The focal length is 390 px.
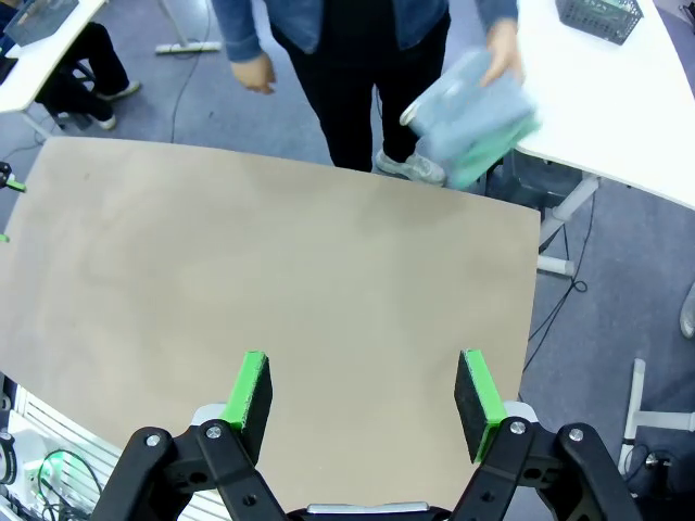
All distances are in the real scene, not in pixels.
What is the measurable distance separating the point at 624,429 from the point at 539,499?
0.488m

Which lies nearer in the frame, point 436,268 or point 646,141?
point 436,268

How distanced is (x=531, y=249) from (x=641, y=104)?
0.548 meters

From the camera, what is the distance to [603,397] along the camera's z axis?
4.417 ft

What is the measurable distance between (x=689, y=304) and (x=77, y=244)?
2329 millimetres

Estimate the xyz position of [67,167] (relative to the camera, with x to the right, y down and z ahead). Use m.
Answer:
(-0.679, -0.246, 0.754)

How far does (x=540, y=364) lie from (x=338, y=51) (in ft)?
4.364

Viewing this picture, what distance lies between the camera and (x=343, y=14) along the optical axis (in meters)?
0.619

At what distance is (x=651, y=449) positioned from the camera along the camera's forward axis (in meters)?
1.244

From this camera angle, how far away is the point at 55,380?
613 millimetres

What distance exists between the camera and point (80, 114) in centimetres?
174.8

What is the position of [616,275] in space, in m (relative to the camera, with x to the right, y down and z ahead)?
(1.196, 0.024, 1.486)

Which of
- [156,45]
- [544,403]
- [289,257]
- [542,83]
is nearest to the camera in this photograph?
[289,257]

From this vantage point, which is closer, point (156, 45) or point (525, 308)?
point (525, 308)

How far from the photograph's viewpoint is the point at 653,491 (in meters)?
1.139

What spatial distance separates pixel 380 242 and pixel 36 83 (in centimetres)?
125.2

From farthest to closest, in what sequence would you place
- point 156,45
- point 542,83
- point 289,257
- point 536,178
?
point 156,45 > point 536,178 > point 542,83 > point 289,257

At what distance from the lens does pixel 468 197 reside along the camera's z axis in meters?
0.660

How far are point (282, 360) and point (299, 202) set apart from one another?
10.68 inches

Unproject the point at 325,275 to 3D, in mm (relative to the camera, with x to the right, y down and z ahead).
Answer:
(-39, 9, 636)

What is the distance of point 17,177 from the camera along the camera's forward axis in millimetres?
1883

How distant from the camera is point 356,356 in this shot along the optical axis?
59.6cm

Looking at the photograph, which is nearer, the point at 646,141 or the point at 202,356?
the point at 202,356
